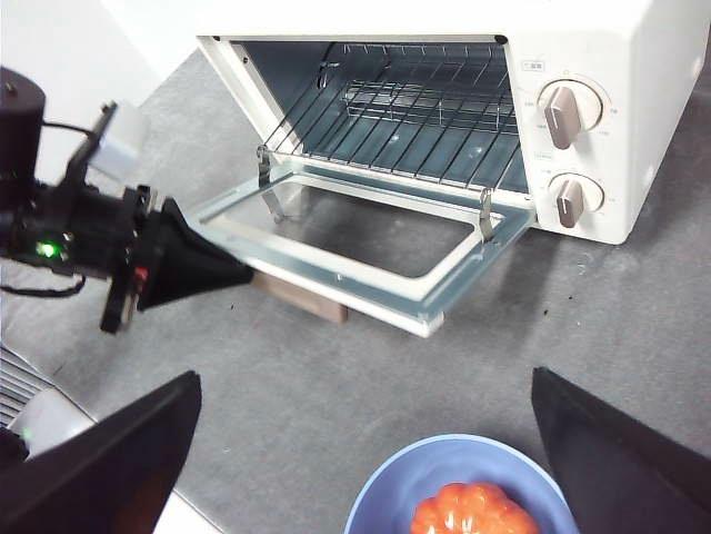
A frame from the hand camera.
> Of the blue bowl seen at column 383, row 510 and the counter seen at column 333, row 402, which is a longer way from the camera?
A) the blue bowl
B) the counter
B) the counter
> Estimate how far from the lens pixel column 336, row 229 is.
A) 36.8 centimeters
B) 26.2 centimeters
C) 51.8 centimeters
C) 51.8 centimeters
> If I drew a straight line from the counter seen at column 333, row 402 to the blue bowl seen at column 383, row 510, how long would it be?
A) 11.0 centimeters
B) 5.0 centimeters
A) 11.0 centimeters
